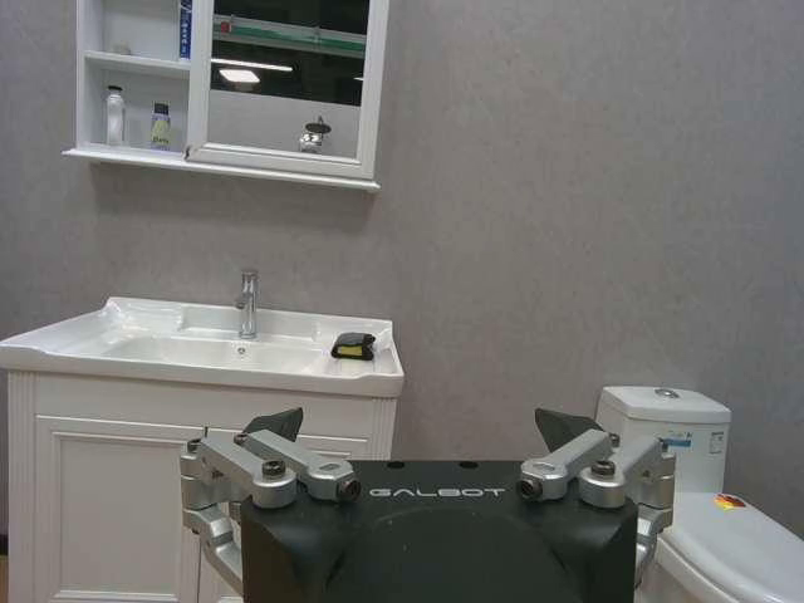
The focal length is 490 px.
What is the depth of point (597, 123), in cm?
140.0
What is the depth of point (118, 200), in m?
1.34
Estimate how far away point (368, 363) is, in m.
1.20
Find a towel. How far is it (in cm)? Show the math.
Location: (353, 344)
Opposite edges: (334, 344), (372, 347)
Size in pixels = √((372 − 334)² + (347 − 344)²) = 38 px
Actual size ≈ 9.7 cm
Distance = focal length × actual size ÷ size in pixels = 490 × 9.7 ÷ 38 = 125.1 cm
